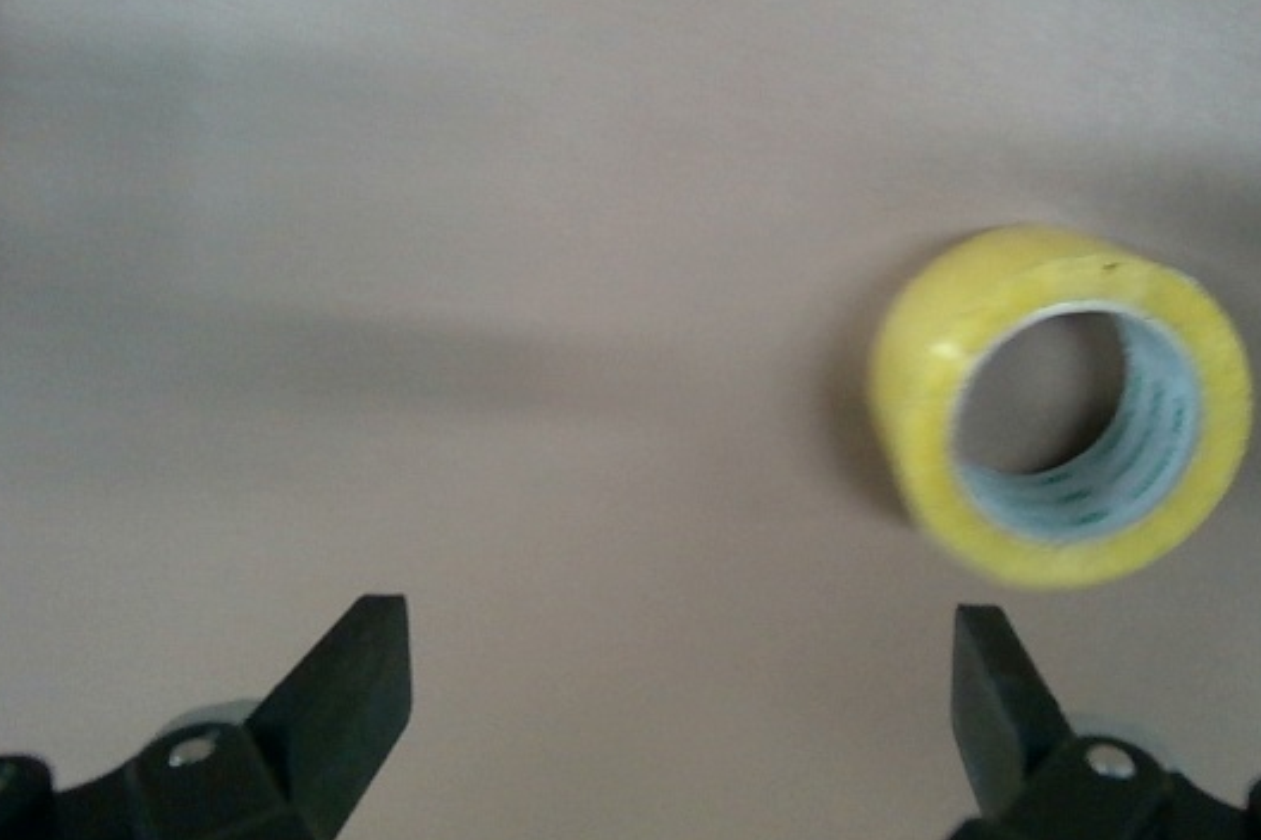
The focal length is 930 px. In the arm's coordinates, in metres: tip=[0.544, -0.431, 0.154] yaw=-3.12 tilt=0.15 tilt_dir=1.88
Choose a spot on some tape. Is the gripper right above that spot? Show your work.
Tape: pixel (1080, 521)
Where the gripper would land: (690, 378)
Offset right in the image ~ 0.122 m
Offset up in the image ~ -0.038 m
Image right, in the arm's axes = (cos(yaw), sin(yaw)) = (cos(-3.12), sin(-3.12)) = (-1.000, -0.022)
Image up, in the arm's axes = (-sin(yaw), cos(yaw)) = (0.022, -1.000)
Move = offset right * image right + offset up * image up = 0.122 * (-1.000, -0.022) + (-0.038) * (0.022, -1.000) = (-0.123, 0.035) m
Target = tip + move = (0.544, -0.431) + (-0.123, 0.035) = (0.421, -0.396) m
Length of the move = sqrt((-0.123)**2 + 0.035**2) = 0.128 m
Lined up (within 0.02 m)? 0.128 >= 0.02, so no
